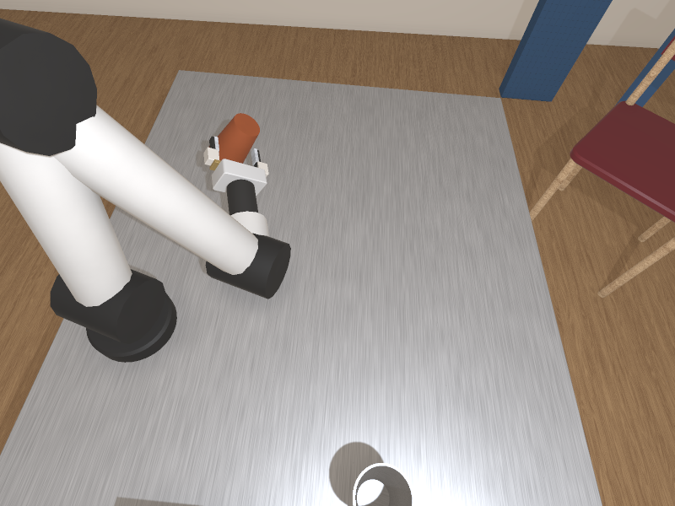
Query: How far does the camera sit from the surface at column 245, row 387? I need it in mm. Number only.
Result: 572
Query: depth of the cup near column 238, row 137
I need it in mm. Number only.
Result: 678
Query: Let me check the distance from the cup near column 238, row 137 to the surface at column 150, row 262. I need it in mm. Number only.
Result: 262
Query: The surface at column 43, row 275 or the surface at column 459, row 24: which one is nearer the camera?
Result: surface at column 43, row 275
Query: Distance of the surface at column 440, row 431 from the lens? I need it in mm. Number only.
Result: 555
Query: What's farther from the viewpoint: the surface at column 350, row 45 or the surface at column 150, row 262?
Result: surface at column 350, row 45
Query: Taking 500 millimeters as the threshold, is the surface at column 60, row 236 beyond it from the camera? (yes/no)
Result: no
